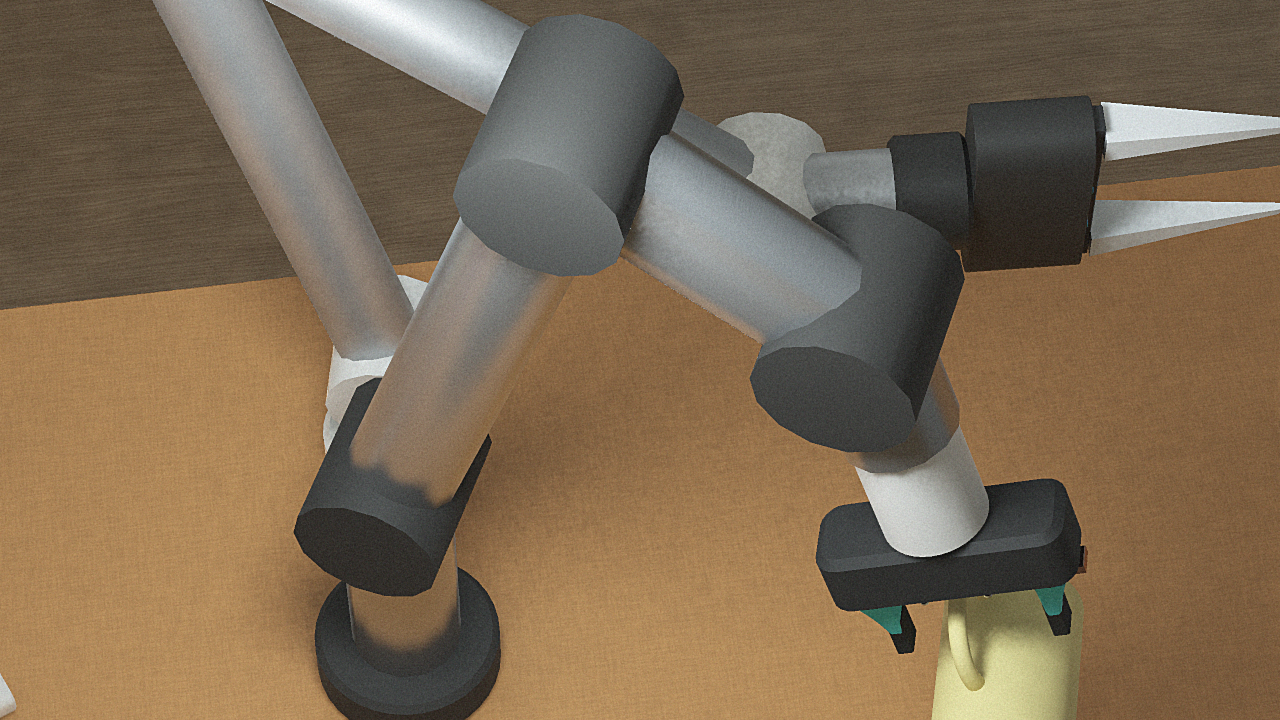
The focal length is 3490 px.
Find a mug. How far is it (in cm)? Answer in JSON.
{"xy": [1007, 659], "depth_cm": 184.1}
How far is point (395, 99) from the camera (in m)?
3.11
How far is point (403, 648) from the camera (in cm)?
200.7
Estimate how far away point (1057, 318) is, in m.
2.23
